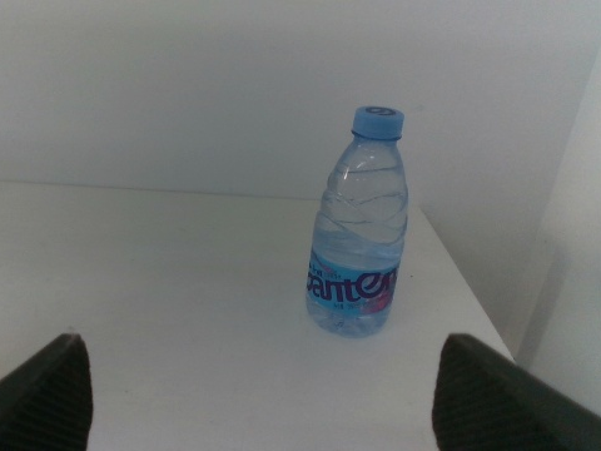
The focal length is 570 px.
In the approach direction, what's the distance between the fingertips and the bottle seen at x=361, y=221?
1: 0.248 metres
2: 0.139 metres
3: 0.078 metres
1
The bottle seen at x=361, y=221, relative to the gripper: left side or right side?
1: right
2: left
1
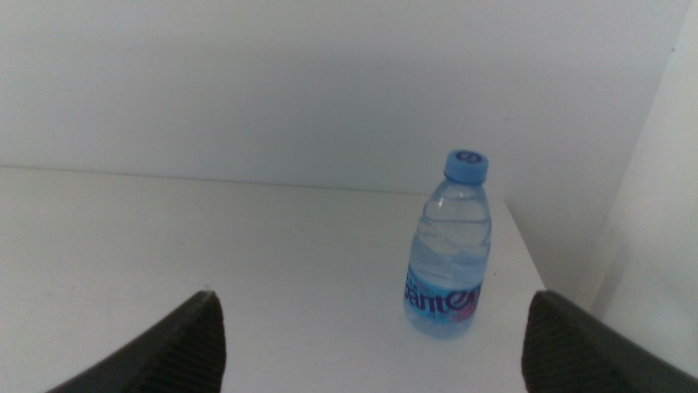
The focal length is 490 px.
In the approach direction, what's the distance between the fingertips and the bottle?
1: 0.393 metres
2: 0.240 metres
2
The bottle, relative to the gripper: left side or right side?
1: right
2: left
1
